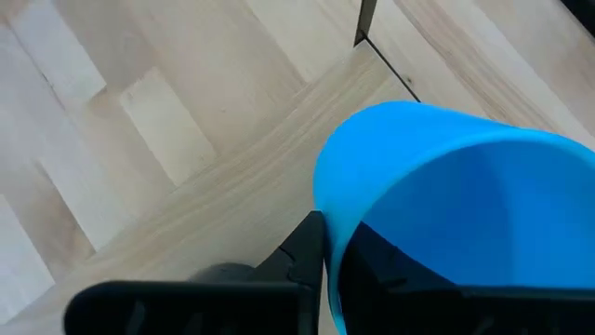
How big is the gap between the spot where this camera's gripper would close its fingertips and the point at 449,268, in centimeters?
6.3

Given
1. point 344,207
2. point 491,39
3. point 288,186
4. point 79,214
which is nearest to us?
point 344,207

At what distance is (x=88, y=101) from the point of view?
0.266 m

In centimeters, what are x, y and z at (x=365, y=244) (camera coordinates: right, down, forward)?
(1.6, 1.8, 7.5)

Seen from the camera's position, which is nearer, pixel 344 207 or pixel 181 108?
pixel 344 207

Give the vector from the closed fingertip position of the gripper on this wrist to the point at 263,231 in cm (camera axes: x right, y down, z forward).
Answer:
(-3.4, 2.1, 9.0)

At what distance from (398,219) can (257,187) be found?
9.6cm

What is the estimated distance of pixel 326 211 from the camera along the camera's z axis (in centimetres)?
9.9

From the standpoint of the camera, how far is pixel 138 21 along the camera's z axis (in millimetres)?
264

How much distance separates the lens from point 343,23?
0.242 m

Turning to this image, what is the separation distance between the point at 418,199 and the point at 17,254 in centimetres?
34.0

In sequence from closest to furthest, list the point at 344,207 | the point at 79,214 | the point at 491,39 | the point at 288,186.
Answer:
the point at 344,207 → the point at 288,186 → the point at 491,39 → the point at 79,214

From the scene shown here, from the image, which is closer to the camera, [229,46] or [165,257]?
[165,257]

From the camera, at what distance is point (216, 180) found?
204 mm

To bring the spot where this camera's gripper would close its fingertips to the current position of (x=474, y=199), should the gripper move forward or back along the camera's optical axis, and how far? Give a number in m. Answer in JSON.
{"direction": "forward", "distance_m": 0.022}

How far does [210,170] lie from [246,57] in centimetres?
10.7

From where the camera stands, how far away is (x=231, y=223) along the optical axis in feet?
0.662

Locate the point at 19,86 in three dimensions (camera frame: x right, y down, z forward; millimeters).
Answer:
(-260, -78, 275)

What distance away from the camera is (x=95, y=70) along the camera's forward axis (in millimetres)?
267

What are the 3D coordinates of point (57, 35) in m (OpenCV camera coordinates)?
(-0.223, -0.124, 0.274)

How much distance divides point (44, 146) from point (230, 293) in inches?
12.86

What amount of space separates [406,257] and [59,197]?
309mm

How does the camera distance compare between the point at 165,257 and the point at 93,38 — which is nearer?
the point at 165,257

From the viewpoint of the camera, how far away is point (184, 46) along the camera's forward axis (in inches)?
10.14

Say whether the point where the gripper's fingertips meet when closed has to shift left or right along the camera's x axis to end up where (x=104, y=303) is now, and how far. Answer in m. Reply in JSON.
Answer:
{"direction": "left", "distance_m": 0.033}

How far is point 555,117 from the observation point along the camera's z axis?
22.2cm
